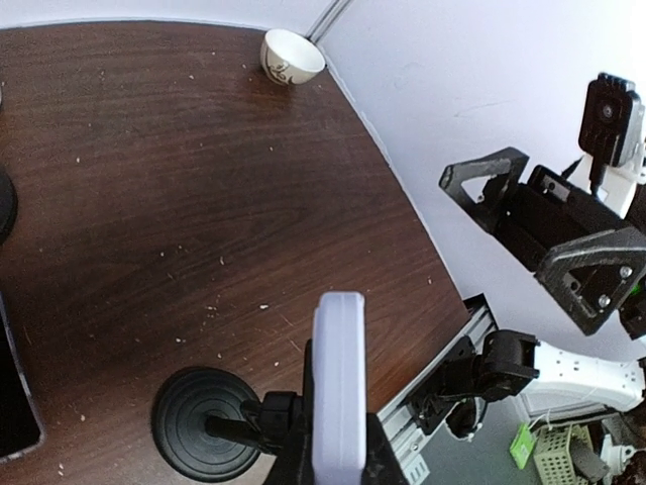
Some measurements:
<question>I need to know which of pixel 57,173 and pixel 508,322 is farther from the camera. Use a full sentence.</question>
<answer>Between pixel 57,173 and pixel 508,322, the more distant from the lens is pixel 508,322.</answer>
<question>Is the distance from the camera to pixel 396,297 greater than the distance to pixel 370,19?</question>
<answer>No</answer>
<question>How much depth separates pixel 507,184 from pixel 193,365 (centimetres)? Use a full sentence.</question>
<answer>Relative to pixel 507,184, pixel 193,365 is further back by 8 cm.</answer>
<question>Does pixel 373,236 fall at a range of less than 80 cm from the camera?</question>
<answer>Yes</answer>
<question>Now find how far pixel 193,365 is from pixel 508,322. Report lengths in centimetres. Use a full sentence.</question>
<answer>Pixel 508,322 and pixel 193,365 are 58 cm apart.</answer>
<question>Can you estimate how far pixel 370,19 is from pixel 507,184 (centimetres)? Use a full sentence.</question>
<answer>The Euclidean distance from pixel 507,184 to pixel 370,19 measures 62 cm.</answer>
